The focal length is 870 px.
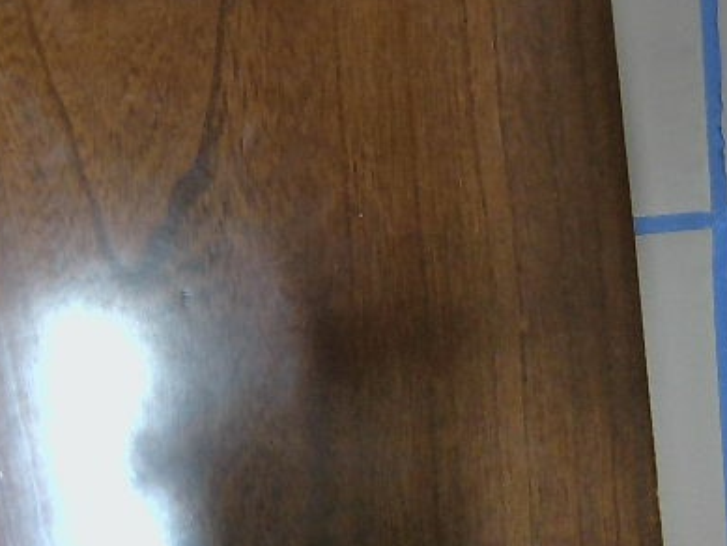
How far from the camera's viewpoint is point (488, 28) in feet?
0.906

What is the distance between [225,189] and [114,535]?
4.70 inches

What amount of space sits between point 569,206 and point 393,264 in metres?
0.058

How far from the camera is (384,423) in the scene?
282 mm

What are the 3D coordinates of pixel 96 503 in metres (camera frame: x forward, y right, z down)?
(0.277, -0.088, 0.076)

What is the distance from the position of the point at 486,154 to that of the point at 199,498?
0.475ft

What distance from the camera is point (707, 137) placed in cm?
50.0

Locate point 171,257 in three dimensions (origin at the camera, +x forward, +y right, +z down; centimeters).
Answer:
(27.5, -6.2, -0.5)

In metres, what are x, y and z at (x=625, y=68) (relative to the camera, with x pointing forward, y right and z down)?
(0.494, 0.144, -0.113)

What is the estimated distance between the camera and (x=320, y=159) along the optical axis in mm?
276

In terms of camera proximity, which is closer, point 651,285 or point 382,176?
point 382,176

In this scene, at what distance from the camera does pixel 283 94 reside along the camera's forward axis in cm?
27.4

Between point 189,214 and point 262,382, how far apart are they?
0.194ft

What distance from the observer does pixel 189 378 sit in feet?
0.910

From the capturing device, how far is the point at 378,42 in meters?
0.275

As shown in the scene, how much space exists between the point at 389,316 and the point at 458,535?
7.6cm

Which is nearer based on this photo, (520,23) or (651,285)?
(520,23)

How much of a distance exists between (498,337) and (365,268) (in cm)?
4.8

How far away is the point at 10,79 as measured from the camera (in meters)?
0.269

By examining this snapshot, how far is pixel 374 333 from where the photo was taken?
11.02 inches

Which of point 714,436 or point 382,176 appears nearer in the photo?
point 382,176
